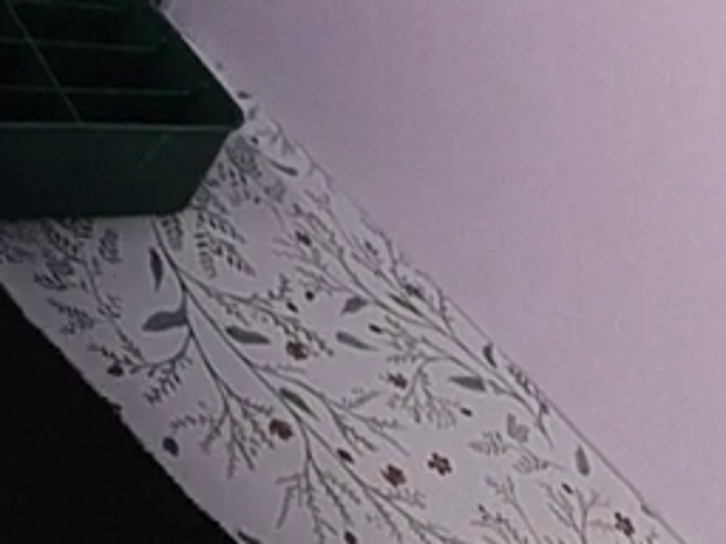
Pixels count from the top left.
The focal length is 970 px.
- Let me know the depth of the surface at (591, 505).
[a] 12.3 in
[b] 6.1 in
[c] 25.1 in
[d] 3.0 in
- c
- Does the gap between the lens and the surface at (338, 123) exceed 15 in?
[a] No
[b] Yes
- b
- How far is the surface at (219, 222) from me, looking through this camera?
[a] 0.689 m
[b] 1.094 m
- a
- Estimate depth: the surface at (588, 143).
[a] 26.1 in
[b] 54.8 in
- a
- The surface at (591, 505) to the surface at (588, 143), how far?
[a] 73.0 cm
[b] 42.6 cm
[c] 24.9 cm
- c
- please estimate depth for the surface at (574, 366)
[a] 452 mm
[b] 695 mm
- b
